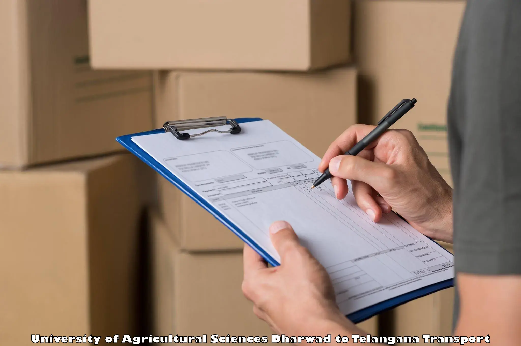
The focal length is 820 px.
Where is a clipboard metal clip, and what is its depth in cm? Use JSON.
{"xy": [200, 125], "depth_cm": 80.0}
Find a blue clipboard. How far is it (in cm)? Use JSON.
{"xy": [251, 243], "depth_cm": 68.3}
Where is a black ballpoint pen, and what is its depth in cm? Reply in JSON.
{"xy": [374, 133], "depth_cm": 79.7}
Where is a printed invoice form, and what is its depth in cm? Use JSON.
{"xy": [314, 214], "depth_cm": 73.8}
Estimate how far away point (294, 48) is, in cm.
101.2
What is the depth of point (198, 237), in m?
1.097
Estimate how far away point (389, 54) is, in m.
1.110
